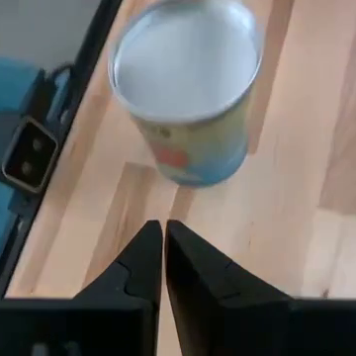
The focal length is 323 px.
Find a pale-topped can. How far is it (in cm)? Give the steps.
Position in the image: (184, 80)
Edges: (111, 77), (247, 98)
Span in the image = √((247 - 111)² + (98 - 77)²) = 138 px
Real span ≈ 5.9 cm
Distance from the camera = focal length · real span / span in the image = 323 · 5.9 / 138 = 13.8 cm
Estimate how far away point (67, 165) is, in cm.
24.8
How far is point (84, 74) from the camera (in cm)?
26.5
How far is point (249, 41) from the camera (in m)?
0.132
